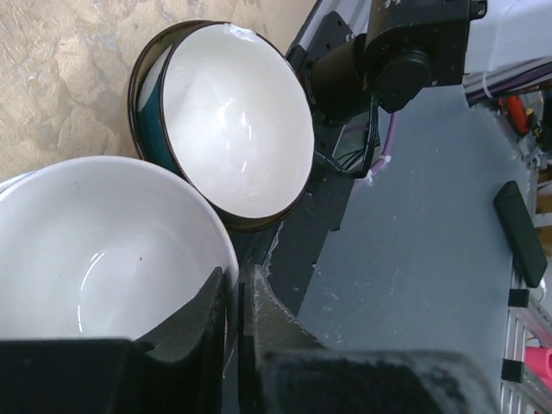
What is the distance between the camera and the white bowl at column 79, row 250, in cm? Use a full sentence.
The white bowl at column 79, row 250 sits 15.6 centimetres from the camera.
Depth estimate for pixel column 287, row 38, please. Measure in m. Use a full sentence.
Pixel column 287, row 38 sits 0.356 metres from the camera.
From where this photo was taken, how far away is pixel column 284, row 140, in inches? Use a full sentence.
Pixel column 284, row 140 has a depth from the camera of 9.6 inches.
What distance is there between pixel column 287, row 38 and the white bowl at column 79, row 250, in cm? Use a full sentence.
As the crow flies, pixel column 287, row 38 to the white bowl at column 79, row 250 is 28.5 centimetres.
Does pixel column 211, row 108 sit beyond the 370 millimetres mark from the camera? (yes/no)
No
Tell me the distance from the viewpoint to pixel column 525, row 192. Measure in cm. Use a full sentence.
Pixel column 525, row 192 is at a depth of 71.6 centimetres.
